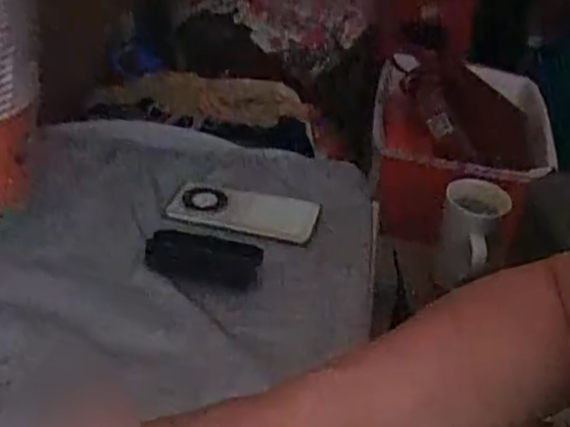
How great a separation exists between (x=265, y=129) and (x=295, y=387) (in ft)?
2.94

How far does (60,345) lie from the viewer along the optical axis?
0.56 metres

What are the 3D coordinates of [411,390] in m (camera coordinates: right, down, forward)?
(0.058, 0.082, 0.308)

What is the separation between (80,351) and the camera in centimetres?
55.2

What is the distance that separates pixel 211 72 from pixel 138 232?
0.46 metres

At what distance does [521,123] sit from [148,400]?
47.5cm

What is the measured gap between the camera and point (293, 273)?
0.66 m

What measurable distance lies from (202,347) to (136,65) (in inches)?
24.34

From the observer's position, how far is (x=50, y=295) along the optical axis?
1.974 feet

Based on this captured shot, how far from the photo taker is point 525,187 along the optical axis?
0.81 metres

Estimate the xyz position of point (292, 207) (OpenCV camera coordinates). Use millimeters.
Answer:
(8, -7, 741)

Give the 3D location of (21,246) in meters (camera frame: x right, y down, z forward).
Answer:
(-0.257, 0.033, 0.654)

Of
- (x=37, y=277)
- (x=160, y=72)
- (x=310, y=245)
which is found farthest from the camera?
(x=160, y=72)

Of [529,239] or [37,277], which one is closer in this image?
[37,277]

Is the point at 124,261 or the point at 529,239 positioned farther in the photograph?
the point at 529,239

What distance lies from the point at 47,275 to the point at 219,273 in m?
0.16

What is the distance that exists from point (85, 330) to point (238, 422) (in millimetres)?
351

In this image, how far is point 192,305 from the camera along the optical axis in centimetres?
59.4

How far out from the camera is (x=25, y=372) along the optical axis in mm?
534

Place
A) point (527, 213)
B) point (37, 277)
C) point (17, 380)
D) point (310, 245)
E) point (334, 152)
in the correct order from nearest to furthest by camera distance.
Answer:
1. point (17, 380)
2. point (37, 277)
3. point (310, 245)
4. point (527, 213)
5. point (334, 152)

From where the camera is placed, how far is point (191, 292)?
607 mm

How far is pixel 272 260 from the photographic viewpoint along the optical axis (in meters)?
0.66
